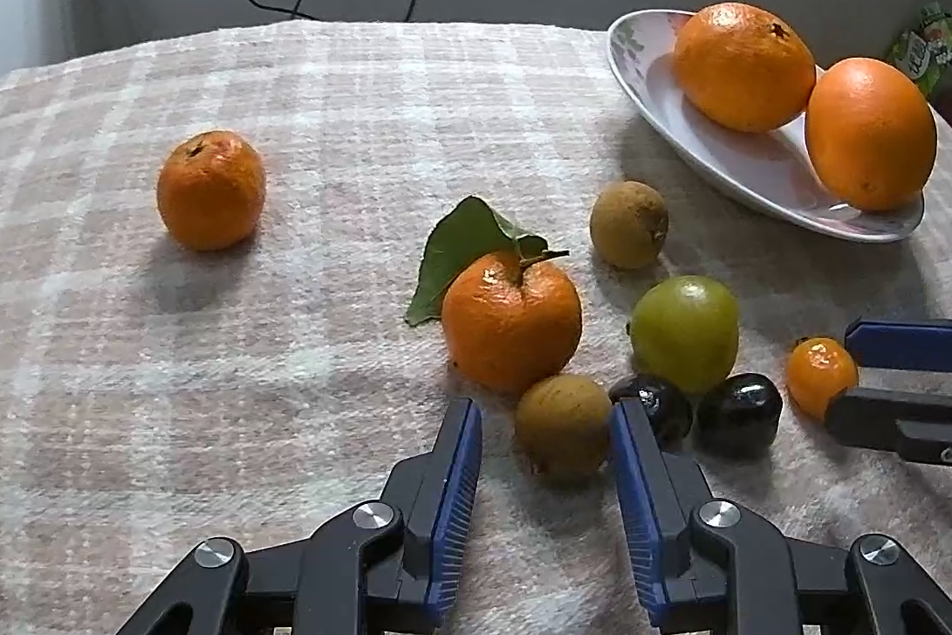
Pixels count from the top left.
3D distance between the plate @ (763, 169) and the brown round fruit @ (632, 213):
110 millimetres.
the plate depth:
246 millimetres.
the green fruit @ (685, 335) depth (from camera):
146 millimetres.
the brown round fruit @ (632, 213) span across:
27 millimetres.
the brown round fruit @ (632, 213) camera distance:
175 millimetres.
